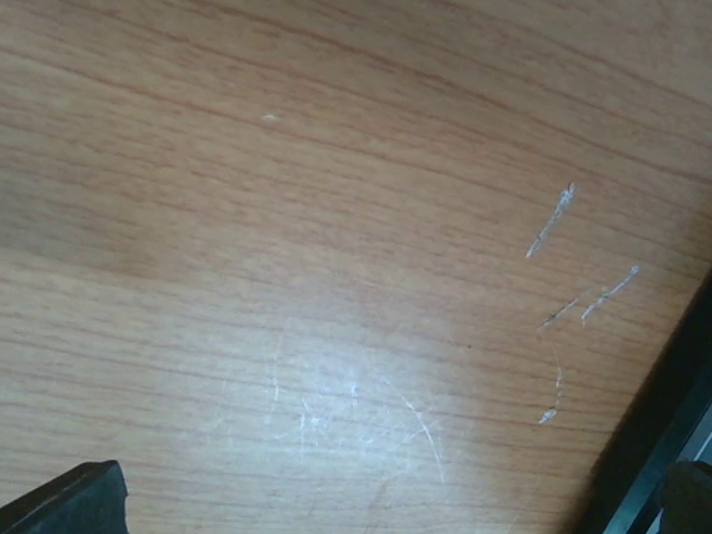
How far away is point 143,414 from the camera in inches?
5.53

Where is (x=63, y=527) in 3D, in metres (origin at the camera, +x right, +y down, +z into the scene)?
(-0.039, 0.035, 0.077)

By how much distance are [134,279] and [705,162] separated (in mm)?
144

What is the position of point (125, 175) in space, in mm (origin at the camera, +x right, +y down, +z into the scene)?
(-47, -19, 122)

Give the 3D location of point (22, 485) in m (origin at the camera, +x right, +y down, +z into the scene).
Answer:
(-0.080, 0.053, 0.141)

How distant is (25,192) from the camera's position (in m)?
0.119

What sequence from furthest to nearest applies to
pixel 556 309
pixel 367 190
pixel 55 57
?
pixel 556 309 → pixel 367 190 → pixel 55 57

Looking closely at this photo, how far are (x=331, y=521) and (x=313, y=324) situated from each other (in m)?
0.063

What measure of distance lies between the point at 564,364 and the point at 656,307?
0.031 m

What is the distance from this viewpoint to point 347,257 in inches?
5.40

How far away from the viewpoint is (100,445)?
141 mm

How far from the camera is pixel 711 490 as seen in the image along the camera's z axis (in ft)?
0.255

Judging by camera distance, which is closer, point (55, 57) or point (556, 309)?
point (55, 57)

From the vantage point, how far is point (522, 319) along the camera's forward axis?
6.02 inches

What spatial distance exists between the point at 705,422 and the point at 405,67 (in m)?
0.128

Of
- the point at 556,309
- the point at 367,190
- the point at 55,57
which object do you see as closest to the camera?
the point at 55,57

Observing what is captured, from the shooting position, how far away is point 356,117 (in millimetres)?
126

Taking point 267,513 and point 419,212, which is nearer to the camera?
point 419,212

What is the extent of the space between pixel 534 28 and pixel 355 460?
0.383ft

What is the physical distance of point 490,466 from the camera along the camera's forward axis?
169 mm

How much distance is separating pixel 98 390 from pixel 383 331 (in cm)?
6.8

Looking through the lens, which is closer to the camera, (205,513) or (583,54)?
(583,54)

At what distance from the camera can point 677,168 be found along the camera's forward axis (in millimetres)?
146
